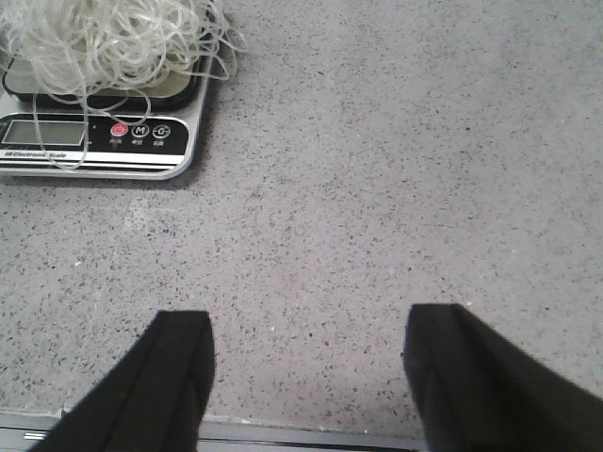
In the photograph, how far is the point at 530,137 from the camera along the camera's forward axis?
1.144 feet

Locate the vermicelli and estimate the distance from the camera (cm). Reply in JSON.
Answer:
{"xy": [108, 42], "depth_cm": 30.4}

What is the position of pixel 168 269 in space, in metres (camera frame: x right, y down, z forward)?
(-0.081, 0.034, 0.290)

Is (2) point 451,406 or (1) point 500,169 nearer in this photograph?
(2) point 451,406

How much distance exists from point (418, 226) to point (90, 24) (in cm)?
24.4

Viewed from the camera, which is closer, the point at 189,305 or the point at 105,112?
the point at 189,305

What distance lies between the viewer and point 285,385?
0.25 m

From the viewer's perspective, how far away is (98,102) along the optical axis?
12.88 inches

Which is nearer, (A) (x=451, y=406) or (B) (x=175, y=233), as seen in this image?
(A) (x=451, y=406)

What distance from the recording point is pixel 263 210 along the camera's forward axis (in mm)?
314

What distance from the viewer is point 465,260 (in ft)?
0.96

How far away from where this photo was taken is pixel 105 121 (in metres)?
0.33

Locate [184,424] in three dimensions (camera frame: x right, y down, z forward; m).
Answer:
(-0.020, 0.037, 0.082)

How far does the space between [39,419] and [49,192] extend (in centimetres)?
15.0

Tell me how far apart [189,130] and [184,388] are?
26.4 cm

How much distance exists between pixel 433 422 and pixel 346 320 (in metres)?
0.18

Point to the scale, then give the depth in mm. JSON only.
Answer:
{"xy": [99, 123], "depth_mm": 327}

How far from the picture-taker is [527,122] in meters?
0.36

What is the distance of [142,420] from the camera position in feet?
0.24
